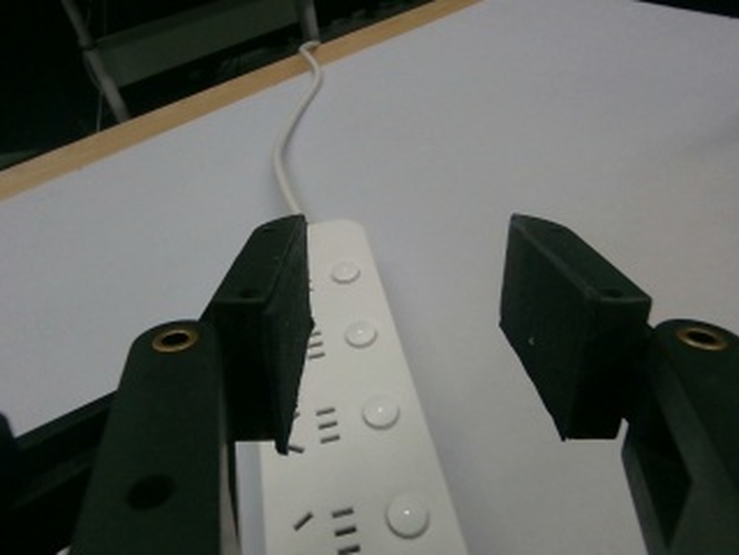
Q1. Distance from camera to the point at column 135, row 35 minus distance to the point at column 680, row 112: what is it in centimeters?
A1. Something like 120.1 centimeters.

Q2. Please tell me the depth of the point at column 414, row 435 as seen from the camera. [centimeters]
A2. The depth is 20.3 centimeters.

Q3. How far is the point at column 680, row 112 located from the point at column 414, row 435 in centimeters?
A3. 37.1 centimeters

